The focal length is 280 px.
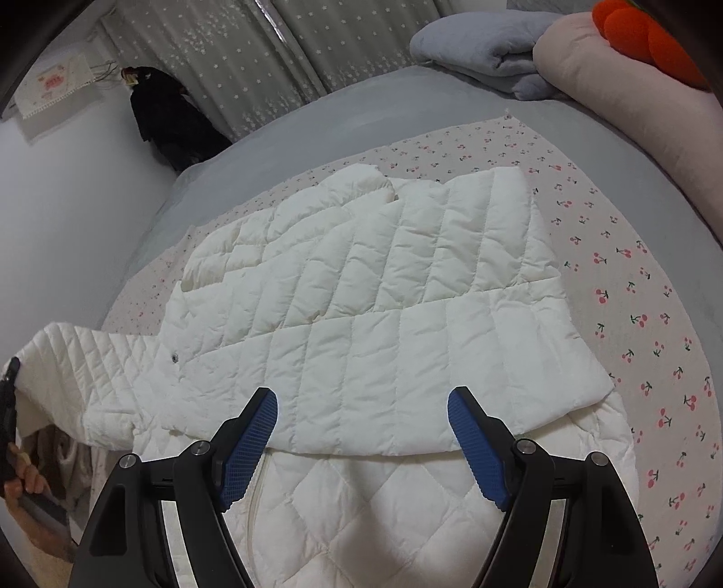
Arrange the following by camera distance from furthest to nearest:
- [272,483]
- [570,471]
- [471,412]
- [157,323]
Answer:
[157,323], [272,483], [471,412], [570,471]

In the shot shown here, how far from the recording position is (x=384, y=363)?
7.44 inches

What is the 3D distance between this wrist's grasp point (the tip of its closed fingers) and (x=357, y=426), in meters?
0.06

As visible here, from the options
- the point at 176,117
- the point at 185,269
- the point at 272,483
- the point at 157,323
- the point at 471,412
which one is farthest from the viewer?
the point at 176,117

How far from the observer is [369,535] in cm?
14.5

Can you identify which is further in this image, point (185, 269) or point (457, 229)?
point (185, 269)

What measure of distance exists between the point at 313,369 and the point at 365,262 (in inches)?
3.75

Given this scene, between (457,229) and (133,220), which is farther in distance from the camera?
(133,220)

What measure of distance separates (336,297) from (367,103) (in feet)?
2.74

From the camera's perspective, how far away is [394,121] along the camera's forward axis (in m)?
0.53

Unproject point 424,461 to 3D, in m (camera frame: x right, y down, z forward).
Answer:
(0.040, 0.092, 0.162)

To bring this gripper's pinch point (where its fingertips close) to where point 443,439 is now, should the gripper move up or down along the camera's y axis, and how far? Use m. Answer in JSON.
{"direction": "down", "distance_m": 0.036}

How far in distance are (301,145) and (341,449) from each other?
76.1cm

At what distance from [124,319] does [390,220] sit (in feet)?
2.49

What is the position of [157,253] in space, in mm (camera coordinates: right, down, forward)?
(-665, -210, 703)

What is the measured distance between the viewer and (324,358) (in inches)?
8.13

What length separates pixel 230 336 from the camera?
0.27 metres

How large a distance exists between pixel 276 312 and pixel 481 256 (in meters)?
0.18

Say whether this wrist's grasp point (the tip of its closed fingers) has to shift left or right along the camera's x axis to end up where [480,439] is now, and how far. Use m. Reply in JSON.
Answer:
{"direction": "right", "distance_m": 0.037}

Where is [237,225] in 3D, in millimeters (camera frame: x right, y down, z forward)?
(-174, -130, 342)

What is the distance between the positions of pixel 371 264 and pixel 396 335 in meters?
0.06

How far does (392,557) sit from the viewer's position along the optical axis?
0.433 ft

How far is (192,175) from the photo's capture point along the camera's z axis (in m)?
1.14

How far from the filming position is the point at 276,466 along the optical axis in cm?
19.2

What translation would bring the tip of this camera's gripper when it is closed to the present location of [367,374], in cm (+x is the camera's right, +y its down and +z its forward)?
(0.1, 0.1, 5.9)

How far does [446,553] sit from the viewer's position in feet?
0.40

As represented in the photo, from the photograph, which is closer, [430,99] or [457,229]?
[457,229]
